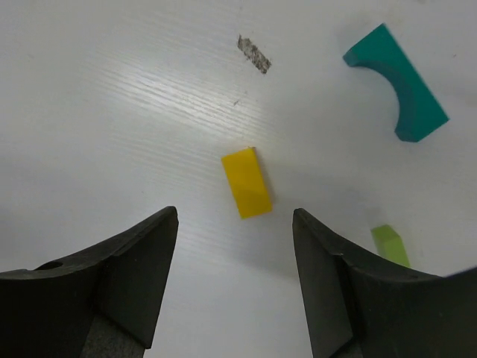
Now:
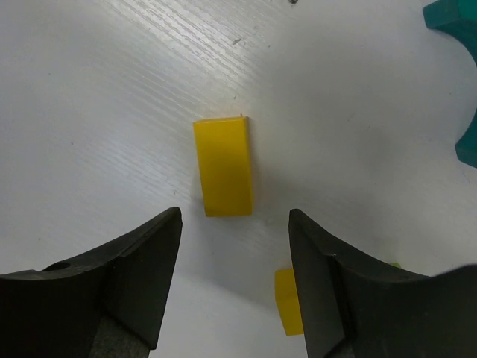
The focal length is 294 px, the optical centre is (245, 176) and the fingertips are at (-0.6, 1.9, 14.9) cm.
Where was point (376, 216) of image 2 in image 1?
[361, 194]
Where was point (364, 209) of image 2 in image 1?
[351, 190]
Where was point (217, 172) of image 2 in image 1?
[242, 186]
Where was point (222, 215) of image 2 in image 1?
[251, 216]
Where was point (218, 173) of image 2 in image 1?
[243, 187]
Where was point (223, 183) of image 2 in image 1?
[247, 192]
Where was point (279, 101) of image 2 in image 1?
[272, 132]
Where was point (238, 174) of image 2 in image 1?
[256, 184]
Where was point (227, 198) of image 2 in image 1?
[253, 202]
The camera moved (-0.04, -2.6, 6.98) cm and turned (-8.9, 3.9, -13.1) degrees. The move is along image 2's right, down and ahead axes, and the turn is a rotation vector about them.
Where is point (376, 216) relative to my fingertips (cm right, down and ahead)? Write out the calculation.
In image 1: (361, 194)
Lens distortion: small
Corrected for the turn = (361, 194) rotated by (8.9, -3.9, 13.1) degrees = (336, 172)
Disparity in y = 172 − 216 = -44 px
Pixels from centre = 172 − 176 = -4 px
Depth = (focal length × move down − pixels from centre × move ahead) ÷ disparity = (294 × (-2.6) − (-4) × 6.98) ÷ (-44) = (-764.4 − (-27.92)) ÷ (-44) = -736.48 ÷ (-44) = 16.7 cm
Right of the camera = (x − centre x) × depth ÷ focal length = (376 − 245) × 16.7 ÷ 294 = 7.4 cm
Down from the camera = (y − centre y) × depth ÷ focal length = (216 − 176) × 16.7 ÷ 294 = 2.3 cm
From the fingertips = (right, down, depth) − fingertips = (7.4, 2.3, 16.7) − (-0.6, 1.9, 14.9) = (8.0, 0.4, 1.8) cm
Between the fingers? no
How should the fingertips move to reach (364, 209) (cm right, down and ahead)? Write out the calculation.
In image 1: (351, 190)
Lens distortion: small
Corrected for the turn = (351, 190) rotated by (8.9, -3.9, 13.1) degrees = (328, 166)
Disparity in y = 166 − 209 = -43 px
Pixels from centre = 166 − 176 = -10 px
Depth = (focal length × move down − pixels from centre × move ahead) ÷ disparity = (294 × (-2.6) − (-10) × 6.98) ÷ (-43) = (-764.4 − (-69.8)) ÷ (-43) = -694.6 ÷ (-43) = 16.2 cm
Right of the camera = (x − centre x) × depth ÷ focal length = (364 − 245) × 16.2 ÷ 294 = 6.6 cm
Down from the camera = (y − centre y) × depth ÷ focal length = (209 − 176) × 16.2 ÷ 294 = 1.8 cm
From the fingertips = (right, down, depth) − fingertips = (6.6, 1.8, 16.2) − (-0.6, 1.9, 14.9) = (7.2, -0.1, 1.3) cm
Between the fingers? no
